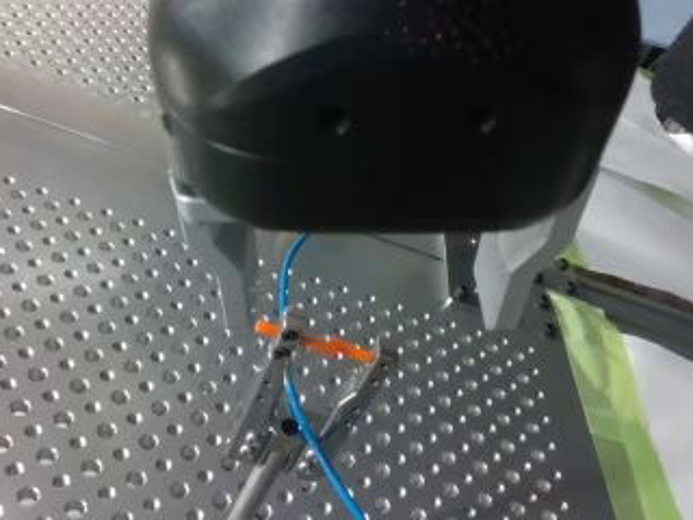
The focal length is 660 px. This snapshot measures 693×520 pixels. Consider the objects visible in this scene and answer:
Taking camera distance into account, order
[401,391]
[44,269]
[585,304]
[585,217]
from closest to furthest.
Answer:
[44,269] < [401,391] < [585,304] < [585,217]

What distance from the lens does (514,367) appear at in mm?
445

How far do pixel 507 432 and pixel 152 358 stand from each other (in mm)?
214

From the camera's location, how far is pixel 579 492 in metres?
0.385

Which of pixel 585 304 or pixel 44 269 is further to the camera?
pixel 585 304

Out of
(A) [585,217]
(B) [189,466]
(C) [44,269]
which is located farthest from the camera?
(A) [585,217]

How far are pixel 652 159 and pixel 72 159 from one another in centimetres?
69.8

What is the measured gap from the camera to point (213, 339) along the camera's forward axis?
0.367 m

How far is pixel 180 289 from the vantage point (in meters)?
0.386

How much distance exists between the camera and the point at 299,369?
0.377 meters

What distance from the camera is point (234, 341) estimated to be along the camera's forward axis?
1.219 ft

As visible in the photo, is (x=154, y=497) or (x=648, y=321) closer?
(x=154, y=497)

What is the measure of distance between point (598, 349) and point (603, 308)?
77mm

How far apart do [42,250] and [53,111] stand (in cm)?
14.2

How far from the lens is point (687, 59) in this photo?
1.021 m

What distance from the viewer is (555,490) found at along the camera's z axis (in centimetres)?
38.0

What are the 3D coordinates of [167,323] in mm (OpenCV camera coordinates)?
(-100, 36, 363)

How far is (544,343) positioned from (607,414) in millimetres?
63

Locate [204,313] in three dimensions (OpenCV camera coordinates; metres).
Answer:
(-0.083, 0.031, 0.379)

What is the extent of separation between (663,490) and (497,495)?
12.5 centimetres

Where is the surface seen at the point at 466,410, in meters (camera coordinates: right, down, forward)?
(0.073, 0.091, 0.400)

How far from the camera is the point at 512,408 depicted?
1.370 ft

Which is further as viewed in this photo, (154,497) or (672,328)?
(672,328)
